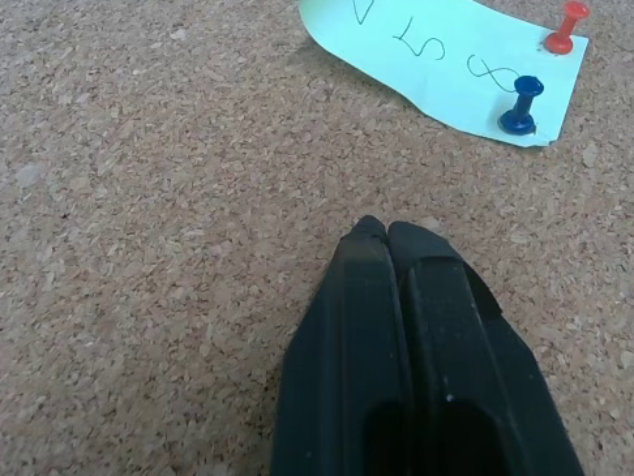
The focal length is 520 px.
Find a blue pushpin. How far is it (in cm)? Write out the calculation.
Pixel: (517, 121)
Edges: (514, 133), (527, 76)
Size in pixels = √((527 - 514)² + (133 - 76)²) = 58 px
True size ≈ 1.4 cm
Distance = focal length · true size / size in pixels = 520 · 1.4 / 58 = 12.6 cm
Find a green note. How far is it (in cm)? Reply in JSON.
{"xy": [450, 52], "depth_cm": 14.5}
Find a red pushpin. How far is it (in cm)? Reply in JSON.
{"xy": [557, 42], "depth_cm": 14.7}
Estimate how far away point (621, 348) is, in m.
0.10
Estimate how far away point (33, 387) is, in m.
0.09
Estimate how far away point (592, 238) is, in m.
0.11
